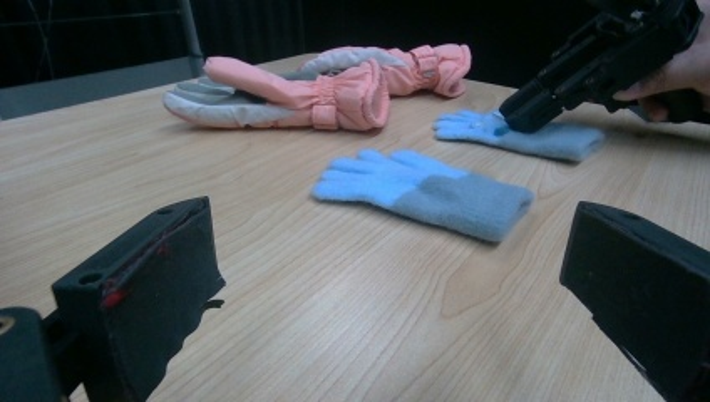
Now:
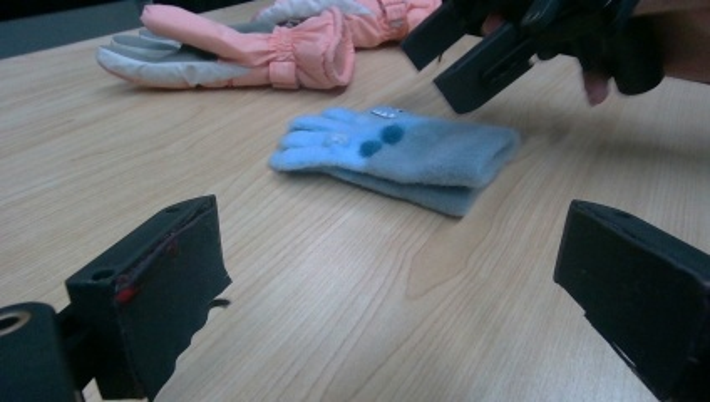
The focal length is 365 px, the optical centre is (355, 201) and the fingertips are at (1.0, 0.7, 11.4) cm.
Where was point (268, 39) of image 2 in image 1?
[312, 85]
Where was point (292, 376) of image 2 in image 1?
[332, 381]
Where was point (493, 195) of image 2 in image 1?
[527, 225]
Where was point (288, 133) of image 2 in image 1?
[329, 166]
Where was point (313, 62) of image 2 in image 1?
[353, 106]
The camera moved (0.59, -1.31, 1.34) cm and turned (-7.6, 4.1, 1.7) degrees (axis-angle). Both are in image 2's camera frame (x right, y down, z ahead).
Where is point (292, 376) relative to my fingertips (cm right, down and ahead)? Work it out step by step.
In image 1: (332, 381)
Lens distortion: small
Without the rotation = (332, 381) rotated by (7.6, -4.1, -1.7) degrees = (312, 326)
Disparity in y = 326 − 376 = -50 px
Pixels from centre = 326 − 201 = 125 px
Depth = (focal length × move down − pixels from centre × move ahead) / disparity = (365 × (-1.31) − 125 × 1.34) / (-50) = (-478.15 − 167.5) / (-50) = -645.65 / (-50) = 12.9 cm
Right of the camera = (x − centre x) × depth / focal length = (292 − 355) × 12.9 / 365 = -2.2 cm
Down from the camera = (y − centre y) × depth / focal length = (376 − 201) × 12.9 / 365 = 6.2 cm
From the fingertips = (right, down, depth) − fingertips = (-2.2, 6.2, 12.9) − (1.0, 0.7, 11.4) = (-3.2, 5.5, 1.5) cm
Would the fingertips close on that exact spot? no
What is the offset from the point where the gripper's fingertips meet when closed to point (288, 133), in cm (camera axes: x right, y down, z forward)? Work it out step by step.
In image 1: (329, 166)
Lens distortion: small
Without the rotation = (329, 166) rotated by (7.6, -4.1, -1.7) degrees = (300, 117)
Disparity in y = 117 − 133 = -16 px
Pixels from centre = 117 − 201 = -84 px
Depth = (focal length × move down − pixels from centre × move ahead) / disparity = (365 × (-1.31) − (-84) × 1.34) / (-16) = (-478.15 − (-112.56)) / (-16) = -365.59 / (-16) = 22.8 cm
Right of the camera = (x − centre x) × depth / focal length = (288 − 355) × 22.8 / 365 = -4.2 cm
Down from the camera = (y − centre y) × depth / focal length = (133 − 201) × 22.8 / 365 = -4.2 cm
From the fingertips = (right, down, depth) − fingertips = (-4.2, -4.2, 22.8) − (1.0, 0.7, 11.4) = (-5.2, -4.9, 11.4) cm
Would the fingertips close on that exact spot? no
